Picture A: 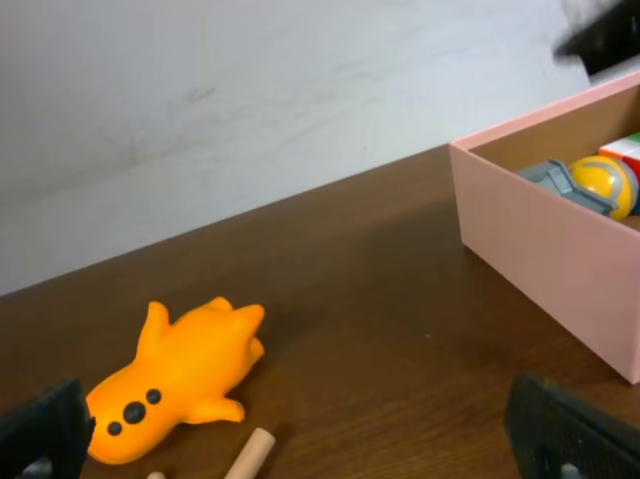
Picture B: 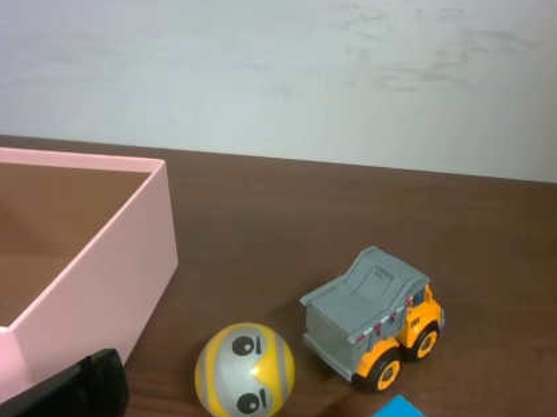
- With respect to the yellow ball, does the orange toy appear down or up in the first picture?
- down
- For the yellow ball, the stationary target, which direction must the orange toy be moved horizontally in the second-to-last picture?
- right
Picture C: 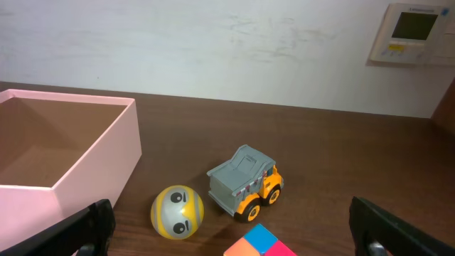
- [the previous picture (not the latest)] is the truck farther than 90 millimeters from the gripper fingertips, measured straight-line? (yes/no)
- yes
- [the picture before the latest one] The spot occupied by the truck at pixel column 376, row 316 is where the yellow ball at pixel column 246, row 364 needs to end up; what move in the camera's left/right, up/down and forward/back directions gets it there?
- 73 millimeters right / 20 millimeters up / 26 millimeters forward
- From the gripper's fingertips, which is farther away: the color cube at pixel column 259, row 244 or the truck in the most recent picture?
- the truck
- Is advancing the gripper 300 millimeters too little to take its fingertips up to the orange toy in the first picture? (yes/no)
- no
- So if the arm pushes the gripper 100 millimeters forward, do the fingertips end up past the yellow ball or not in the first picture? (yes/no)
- no
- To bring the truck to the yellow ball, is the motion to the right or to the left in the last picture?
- left
